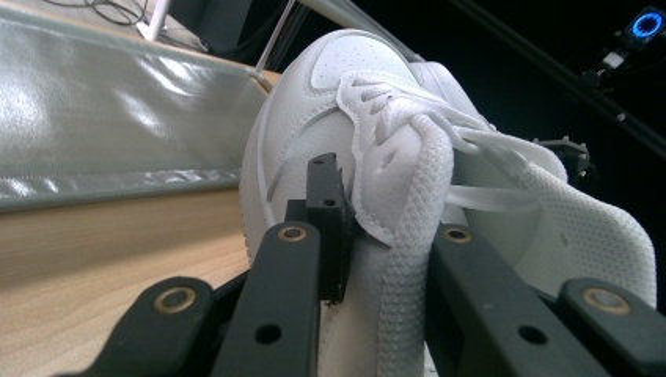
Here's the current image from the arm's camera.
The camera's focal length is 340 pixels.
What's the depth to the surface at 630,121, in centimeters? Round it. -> Around 95 cm
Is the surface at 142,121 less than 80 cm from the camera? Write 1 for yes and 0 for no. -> 1
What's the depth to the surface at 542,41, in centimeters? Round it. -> Around 106 cm
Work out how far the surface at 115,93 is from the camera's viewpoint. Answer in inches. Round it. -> Around 14 in
